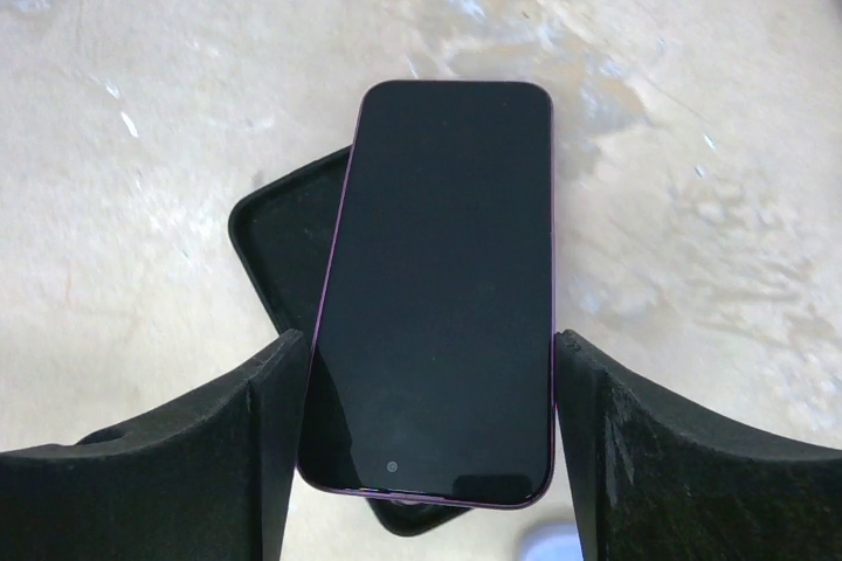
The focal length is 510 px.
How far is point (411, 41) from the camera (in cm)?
19.9
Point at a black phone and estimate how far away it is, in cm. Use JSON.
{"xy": [429, 431], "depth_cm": 14.4}
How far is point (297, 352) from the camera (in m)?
0.132
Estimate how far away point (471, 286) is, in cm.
15.3
